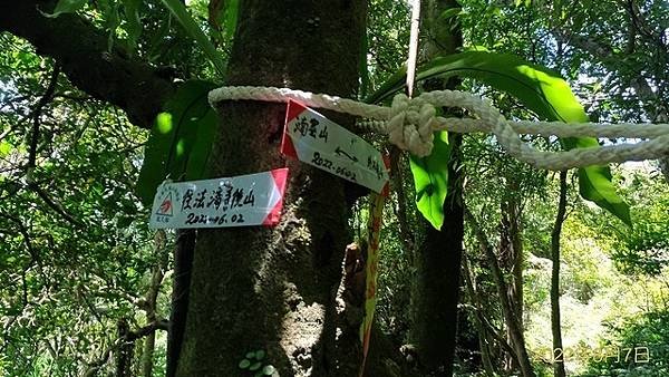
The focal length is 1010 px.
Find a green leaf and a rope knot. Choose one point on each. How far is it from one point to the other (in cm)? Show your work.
Green leaf: at (531, 96), depth ~ 155.3 cm
Rope knot: at (411, 124), depth ~ 127.4 cm
Offset across the image ~ 21.5 cm
Depth offset = 155.3 - 127.4 = 27.9 cm
Straight-line distance = sqrt(offset across the image**2 + depth offset**2) = sqrt(21.5**2 + 27.9**2) = 35.2 cm
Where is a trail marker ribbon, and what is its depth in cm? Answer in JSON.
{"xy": [221, 202], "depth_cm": 128.5}
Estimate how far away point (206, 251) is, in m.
1.284
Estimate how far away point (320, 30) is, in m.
1.347
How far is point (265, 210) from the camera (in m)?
1.251
